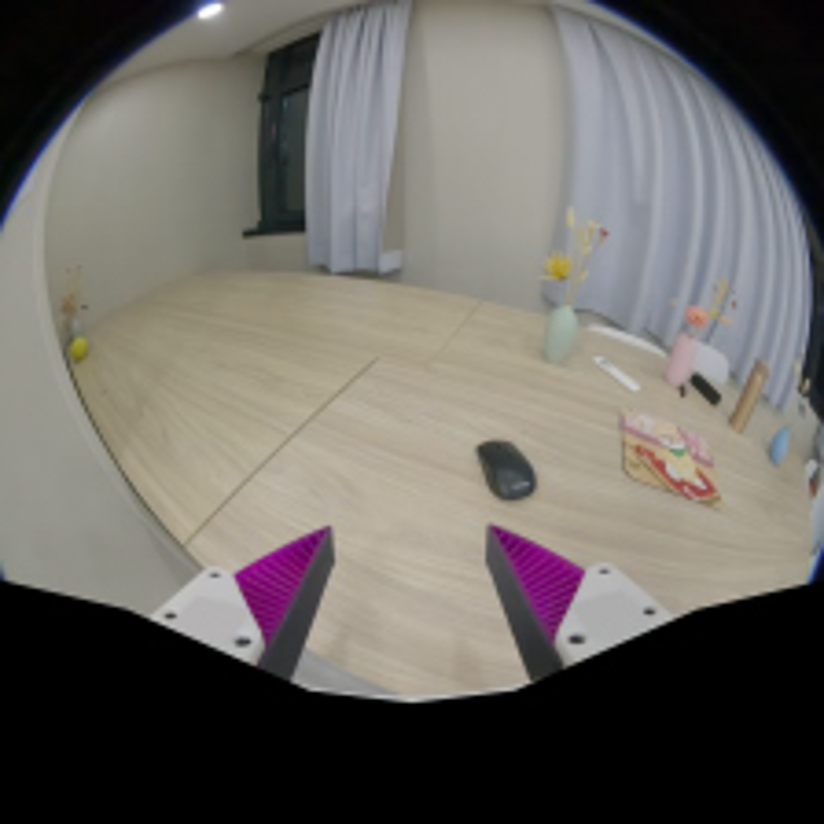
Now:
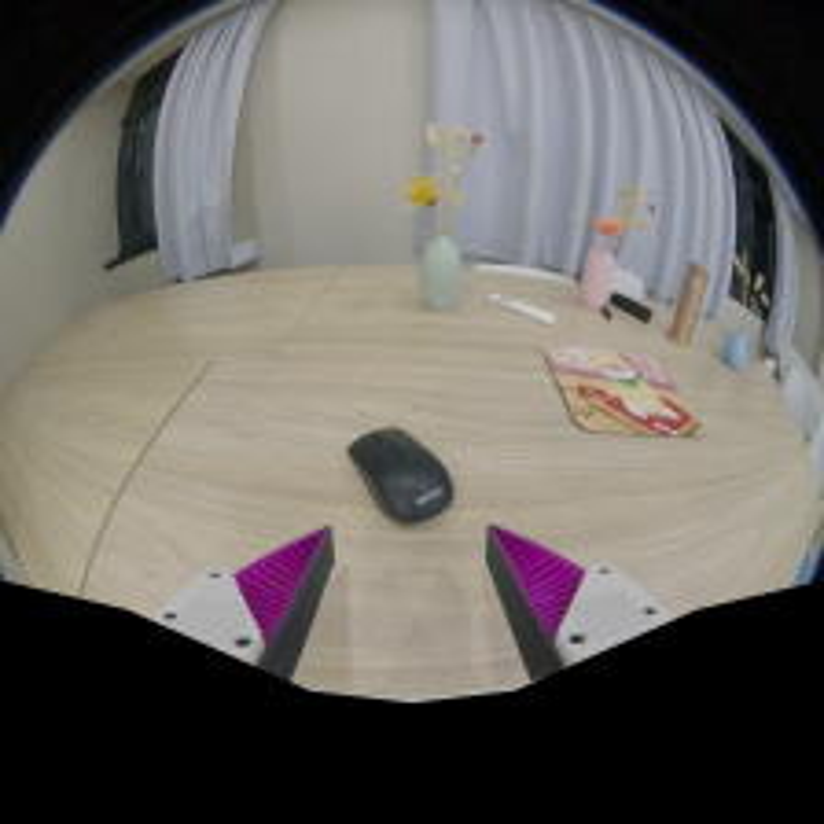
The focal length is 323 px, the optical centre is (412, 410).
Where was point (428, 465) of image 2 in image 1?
[524, 469]
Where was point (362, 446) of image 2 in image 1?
[486, 447]
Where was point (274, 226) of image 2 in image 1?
[420, 243]
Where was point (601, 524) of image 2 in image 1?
[618, 537]
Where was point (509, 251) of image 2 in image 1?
[621, 315]
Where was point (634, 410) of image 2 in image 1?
[671, 473]
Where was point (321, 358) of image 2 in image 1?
[463, 380]
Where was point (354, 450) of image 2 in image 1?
[482, 448]
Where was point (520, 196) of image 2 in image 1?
[637, 266]
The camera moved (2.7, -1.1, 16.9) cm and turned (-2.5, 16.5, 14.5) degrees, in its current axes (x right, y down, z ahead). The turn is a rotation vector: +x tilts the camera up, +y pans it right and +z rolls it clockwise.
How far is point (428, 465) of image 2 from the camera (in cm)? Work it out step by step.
Same point in image 1: (524, 469)
Lens distortion: small
Without the rotation = (524, 469) rotated by (2.5, -16.5, -14.5) degrees = (436, 435)
Parallax in y = 435 − 465 = -30 px
Pixels from centre = 435 − 410 = 25 px
Depth = (focal length × move down − pixels from centre × move ahead) ÷ parallax = (323 × (-1.1) − 25 × 16.9) ÷ (-30) = (-355.3 − 422.5) ÷ (-30) = -777.8 ÷ (-30) = 25.9 cm
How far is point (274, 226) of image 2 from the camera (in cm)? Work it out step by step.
Same point in image 1: (420, 243)
Lens distortion: too large to triangulate
Depth ≈ 104.0 cm
